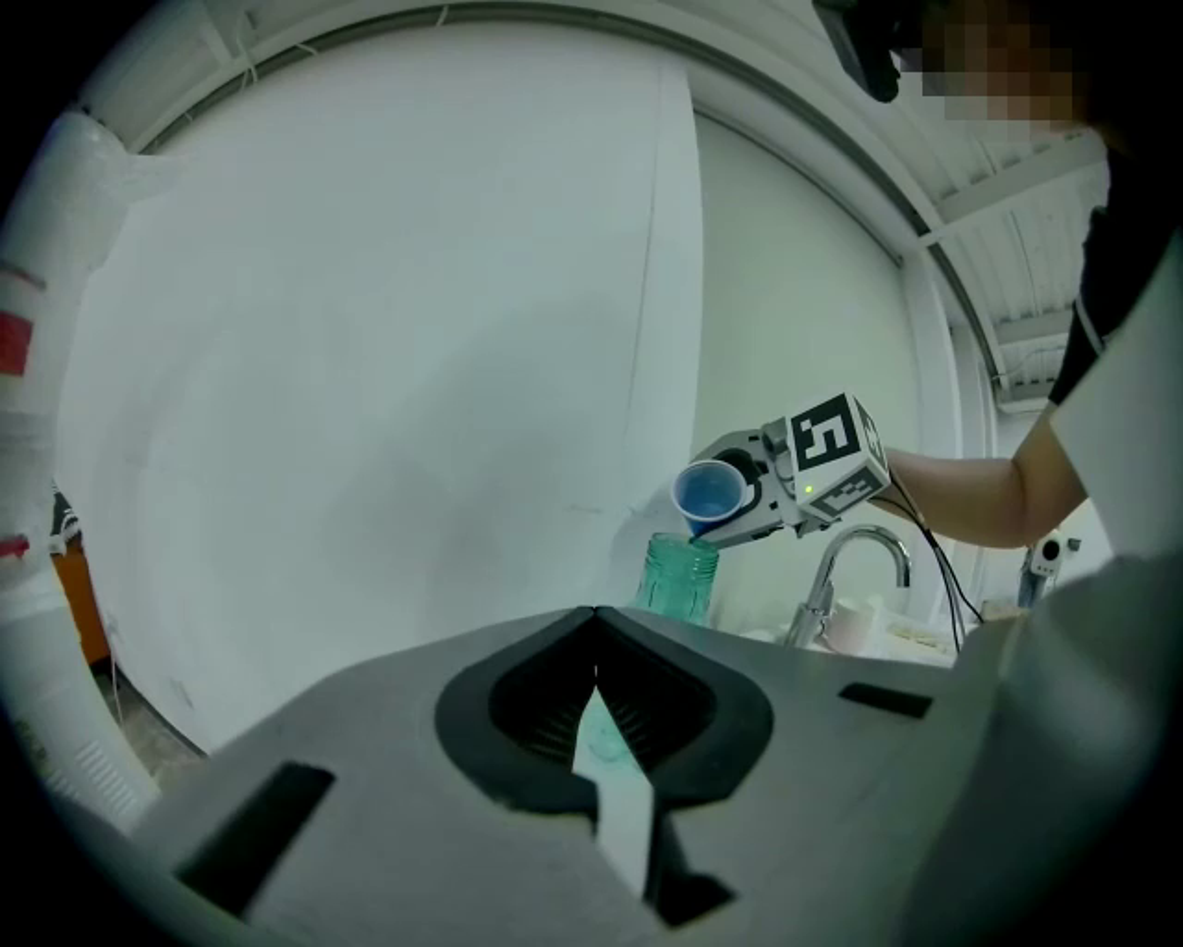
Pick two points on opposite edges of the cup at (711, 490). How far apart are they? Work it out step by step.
True span ≈ 7.7 cm
Edges: (678, 511), (740, 473)
Span in pixels = √((740 - 678)² + (511 - 473)²) = 73 px
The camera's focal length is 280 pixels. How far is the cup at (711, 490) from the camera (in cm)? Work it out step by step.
Depth = focal length · true span / span in pixels = 280 · 7.7 / 73 = 29.5 cm
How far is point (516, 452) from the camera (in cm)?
32.2
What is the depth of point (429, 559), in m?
0.30
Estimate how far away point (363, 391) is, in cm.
28.1
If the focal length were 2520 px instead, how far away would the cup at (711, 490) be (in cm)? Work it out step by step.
Depth = focal length · true span / span in pixels = 2520 · 7.7 / 73 = 265.8 cm
